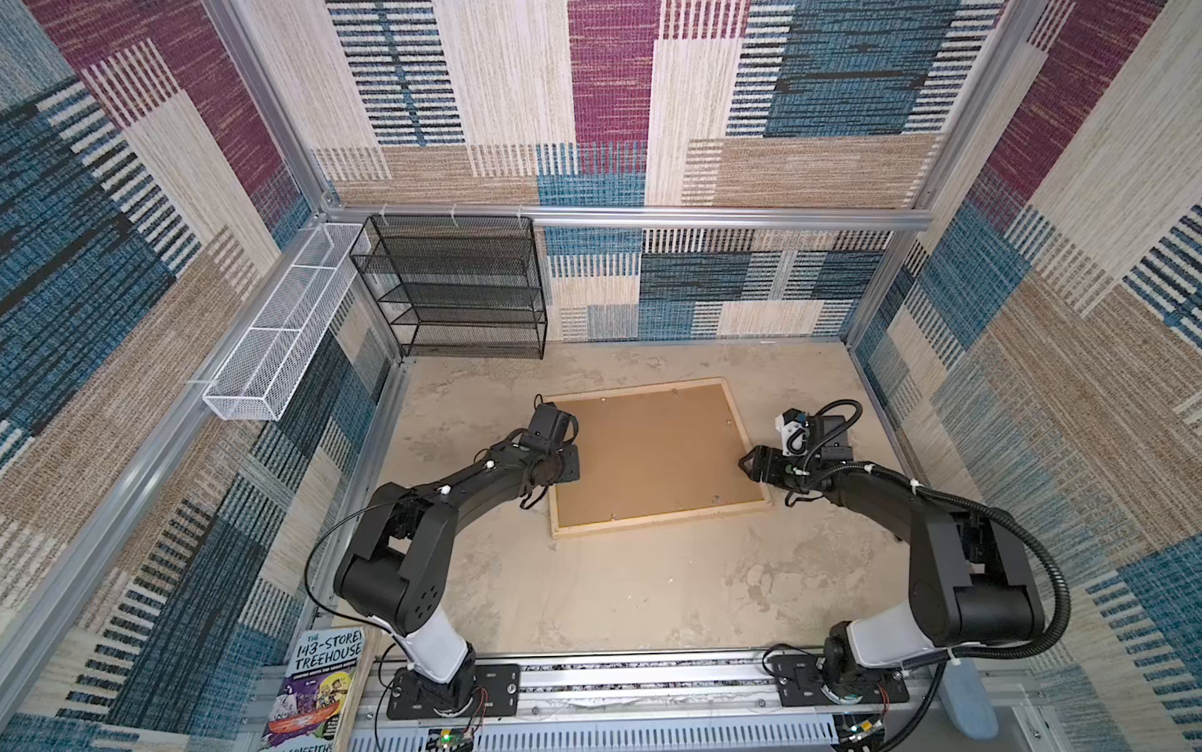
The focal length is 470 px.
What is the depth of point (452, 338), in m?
1.241
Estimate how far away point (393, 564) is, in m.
0.480
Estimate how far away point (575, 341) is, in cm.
126.7
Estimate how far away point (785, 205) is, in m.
0.992
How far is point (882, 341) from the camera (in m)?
1.149
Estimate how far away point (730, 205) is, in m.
0.986
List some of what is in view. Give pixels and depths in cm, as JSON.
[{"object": "white wire mesh basket", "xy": [315, 283], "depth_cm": 87.3}, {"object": "black wire mesh shelf", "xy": [445, 286], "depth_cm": 112.4}]
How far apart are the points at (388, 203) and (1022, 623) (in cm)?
113.5
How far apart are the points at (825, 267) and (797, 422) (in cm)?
45.8
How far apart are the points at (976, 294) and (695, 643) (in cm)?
78.7
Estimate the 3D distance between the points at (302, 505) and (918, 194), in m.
1.340
